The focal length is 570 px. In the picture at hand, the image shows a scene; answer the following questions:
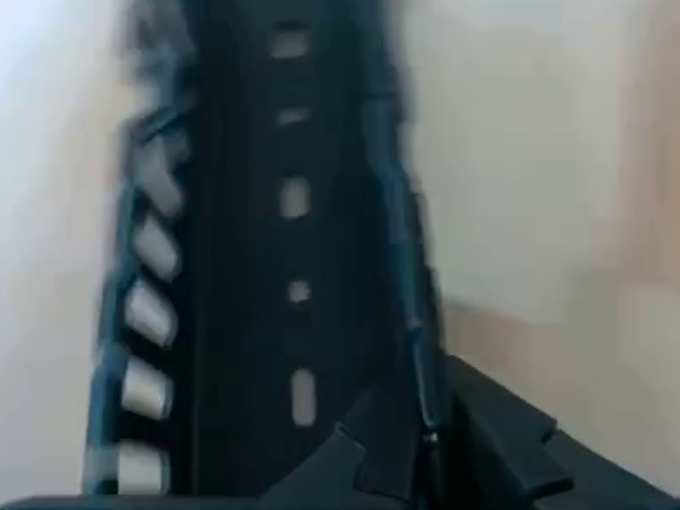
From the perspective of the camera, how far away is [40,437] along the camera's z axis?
0.412ft

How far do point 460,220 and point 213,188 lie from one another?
6.8cm

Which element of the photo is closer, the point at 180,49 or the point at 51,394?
the point at 51,394

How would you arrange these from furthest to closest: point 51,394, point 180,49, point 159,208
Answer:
1. point 180,49
2. point 159,208
3. point 51,394

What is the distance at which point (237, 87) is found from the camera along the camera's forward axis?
0.169 metres

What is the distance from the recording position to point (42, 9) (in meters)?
0.175

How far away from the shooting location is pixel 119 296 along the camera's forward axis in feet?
0.440

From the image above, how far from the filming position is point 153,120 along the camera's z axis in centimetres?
16.1

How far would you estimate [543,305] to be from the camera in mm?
146

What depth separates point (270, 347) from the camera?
0.139 m

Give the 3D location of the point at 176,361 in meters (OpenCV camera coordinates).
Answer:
(-0.039, 0.025, 0.135)

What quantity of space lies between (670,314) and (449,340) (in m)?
0.063

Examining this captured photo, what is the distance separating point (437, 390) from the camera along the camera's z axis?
8.5 cm

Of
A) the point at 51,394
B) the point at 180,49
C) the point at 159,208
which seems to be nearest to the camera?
the point at 51,394

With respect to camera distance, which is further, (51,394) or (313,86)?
(313,86)

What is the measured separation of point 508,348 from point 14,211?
0.130 m

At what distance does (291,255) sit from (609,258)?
8.8 cm

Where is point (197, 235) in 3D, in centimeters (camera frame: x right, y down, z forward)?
(-3.7, -0.5, 15.0)

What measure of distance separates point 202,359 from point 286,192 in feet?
0.163

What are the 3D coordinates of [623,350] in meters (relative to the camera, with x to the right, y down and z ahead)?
(0.075, 0.025, 0.143)

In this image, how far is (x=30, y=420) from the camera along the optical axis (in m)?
0.127

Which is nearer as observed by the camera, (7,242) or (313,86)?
(7,242)
